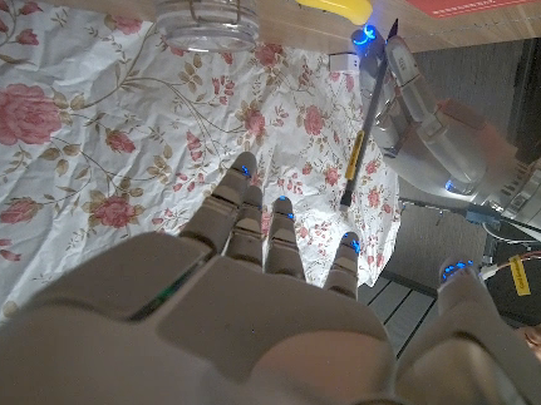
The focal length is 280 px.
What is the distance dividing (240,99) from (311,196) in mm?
323

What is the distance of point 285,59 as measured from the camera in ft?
2.410

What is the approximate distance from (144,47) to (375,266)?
105.0cm

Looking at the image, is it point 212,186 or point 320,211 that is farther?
point 320,211

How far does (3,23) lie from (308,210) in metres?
0.646

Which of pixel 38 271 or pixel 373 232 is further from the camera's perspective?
pixel 373 232

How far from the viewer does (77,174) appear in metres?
0.529

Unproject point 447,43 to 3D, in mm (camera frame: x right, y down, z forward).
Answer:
(443, -370, 644)

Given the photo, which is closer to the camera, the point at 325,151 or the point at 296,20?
the point at 296,20

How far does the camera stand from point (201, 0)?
20.1 cm

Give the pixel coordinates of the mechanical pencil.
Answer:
[355, 158]

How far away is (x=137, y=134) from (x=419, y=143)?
1.614 ft

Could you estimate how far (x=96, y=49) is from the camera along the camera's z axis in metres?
0.511

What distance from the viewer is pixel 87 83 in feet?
1.686

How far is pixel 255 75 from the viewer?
0.678 metres

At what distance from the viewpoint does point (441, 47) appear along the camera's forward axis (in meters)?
0.690

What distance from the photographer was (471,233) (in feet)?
5.738

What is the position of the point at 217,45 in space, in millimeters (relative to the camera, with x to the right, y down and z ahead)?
(-40, -117, 242)
